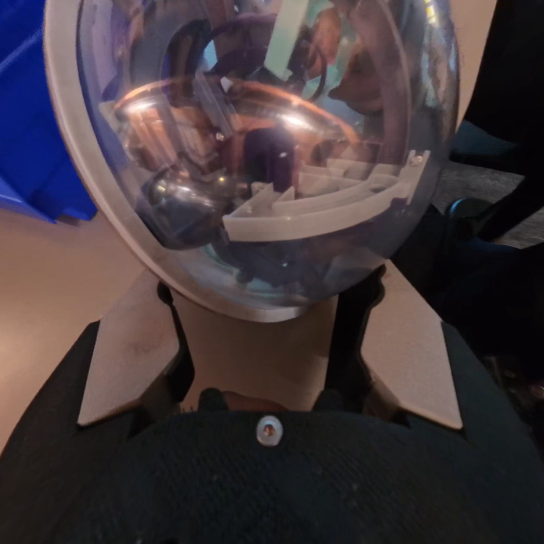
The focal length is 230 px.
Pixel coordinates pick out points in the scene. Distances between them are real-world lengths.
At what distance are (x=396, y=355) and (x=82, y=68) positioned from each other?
121mm

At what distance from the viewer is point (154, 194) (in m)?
0.068

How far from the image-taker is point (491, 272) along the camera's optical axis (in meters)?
0.264

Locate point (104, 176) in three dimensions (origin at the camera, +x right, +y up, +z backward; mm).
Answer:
(-47, 27, -64)

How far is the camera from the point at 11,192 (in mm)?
158

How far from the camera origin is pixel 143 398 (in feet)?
0.195

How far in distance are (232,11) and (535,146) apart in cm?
37.2

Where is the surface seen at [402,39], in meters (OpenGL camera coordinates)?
(0.039, 0.070, -0.069)

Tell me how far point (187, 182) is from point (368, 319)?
0.076 meters

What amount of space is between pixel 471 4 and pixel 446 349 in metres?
0.145

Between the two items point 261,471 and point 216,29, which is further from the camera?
point 216,29

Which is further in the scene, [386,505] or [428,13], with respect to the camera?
[428,13]

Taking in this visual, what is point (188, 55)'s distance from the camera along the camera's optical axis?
65mm

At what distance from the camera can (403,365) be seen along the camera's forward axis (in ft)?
0.223

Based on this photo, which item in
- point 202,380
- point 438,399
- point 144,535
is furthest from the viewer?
point 202,380

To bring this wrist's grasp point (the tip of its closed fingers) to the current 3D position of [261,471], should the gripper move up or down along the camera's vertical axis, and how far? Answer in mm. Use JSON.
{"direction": "down", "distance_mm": 53}

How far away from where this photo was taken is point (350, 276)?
9.1cm

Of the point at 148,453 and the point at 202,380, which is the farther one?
the point at 202,380

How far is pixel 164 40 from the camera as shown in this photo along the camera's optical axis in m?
0.065

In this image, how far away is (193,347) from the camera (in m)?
0.168

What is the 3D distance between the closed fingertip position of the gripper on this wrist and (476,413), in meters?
0.119

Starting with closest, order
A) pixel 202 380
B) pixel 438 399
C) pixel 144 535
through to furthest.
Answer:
pixel 144 535 < pixel 438 399 < pixel 202 380

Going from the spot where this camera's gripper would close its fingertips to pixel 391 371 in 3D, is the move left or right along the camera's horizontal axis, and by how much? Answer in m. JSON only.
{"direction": "right", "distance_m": 0.035}

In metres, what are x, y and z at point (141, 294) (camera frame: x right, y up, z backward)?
(-0.054, -0.009, -0.094)

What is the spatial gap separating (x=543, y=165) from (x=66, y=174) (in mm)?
497

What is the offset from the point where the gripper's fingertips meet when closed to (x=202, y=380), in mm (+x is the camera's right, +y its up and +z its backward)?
(-49, -91, -8)

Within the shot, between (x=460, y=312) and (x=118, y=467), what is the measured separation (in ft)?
1.098
